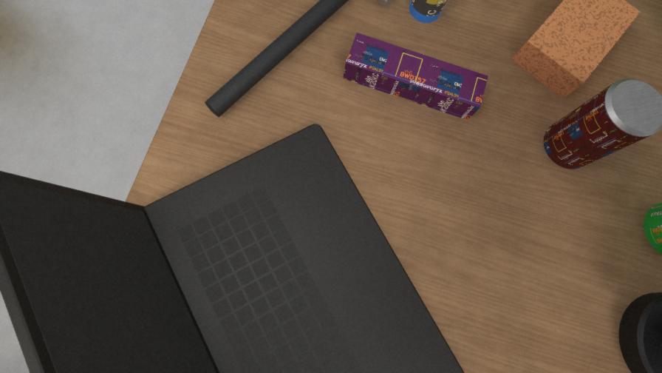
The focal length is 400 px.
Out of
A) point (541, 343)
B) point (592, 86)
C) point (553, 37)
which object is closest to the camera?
point (541, 343)

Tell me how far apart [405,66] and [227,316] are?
1.197 ft

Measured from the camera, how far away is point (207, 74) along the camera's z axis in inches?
20.91

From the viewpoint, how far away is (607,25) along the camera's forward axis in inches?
21.06

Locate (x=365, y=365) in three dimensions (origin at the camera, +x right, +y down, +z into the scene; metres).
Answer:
(0.038, 0.195, 0.441)

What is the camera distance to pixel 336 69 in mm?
544

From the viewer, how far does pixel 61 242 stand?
0.305 metres

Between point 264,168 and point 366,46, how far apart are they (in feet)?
0.658

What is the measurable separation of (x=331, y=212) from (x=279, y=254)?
0.256ft

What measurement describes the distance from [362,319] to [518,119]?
334 mm

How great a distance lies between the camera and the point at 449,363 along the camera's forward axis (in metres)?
0.447

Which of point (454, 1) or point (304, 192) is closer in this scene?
point (304, 192)

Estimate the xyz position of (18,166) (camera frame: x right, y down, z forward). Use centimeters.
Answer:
(-84.2, -5.5, 108.7)

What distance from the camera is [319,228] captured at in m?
0.476

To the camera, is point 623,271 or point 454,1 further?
point 454,1

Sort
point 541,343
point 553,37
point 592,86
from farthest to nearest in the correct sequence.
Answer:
point 592,86, point 553,37, point 541,343

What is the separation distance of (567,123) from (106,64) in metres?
1.204

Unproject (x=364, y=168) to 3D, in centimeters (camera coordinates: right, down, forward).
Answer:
(4.3, -2.3, 51.1)

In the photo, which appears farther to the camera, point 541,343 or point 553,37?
point 553,37

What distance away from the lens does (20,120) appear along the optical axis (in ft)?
3.674

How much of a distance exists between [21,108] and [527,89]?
127.8cm

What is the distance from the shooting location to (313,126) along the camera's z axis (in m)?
0.509

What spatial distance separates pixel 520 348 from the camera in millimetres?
467
